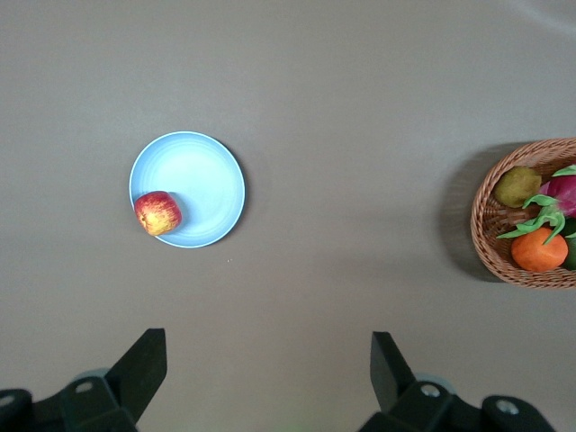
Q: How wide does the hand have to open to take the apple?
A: 66 millimetres.
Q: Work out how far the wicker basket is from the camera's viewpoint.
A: 562 millimetres.
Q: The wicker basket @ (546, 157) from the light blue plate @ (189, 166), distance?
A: 594 millimetres.
